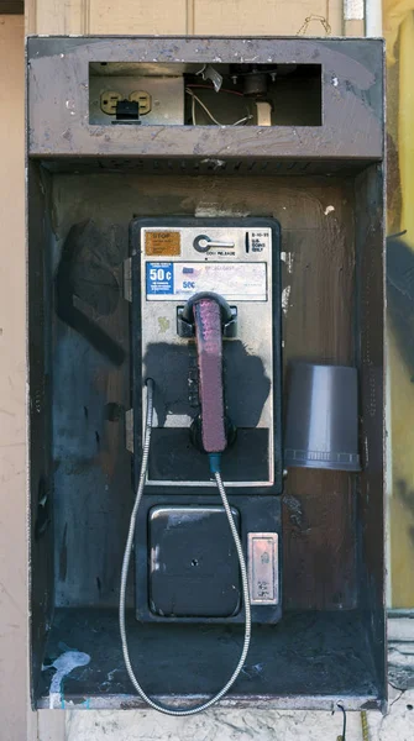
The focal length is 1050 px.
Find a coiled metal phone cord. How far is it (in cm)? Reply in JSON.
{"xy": [127, 563], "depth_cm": 128.5}
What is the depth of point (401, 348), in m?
1.637
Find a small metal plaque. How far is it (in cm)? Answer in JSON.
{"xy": [263, 568], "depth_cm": 139.0}
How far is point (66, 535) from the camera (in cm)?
146.7
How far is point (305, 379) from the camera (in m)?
1.457
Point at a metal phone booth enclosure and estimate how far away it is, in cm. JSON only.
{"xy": [205, 348], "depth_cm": 128.0}
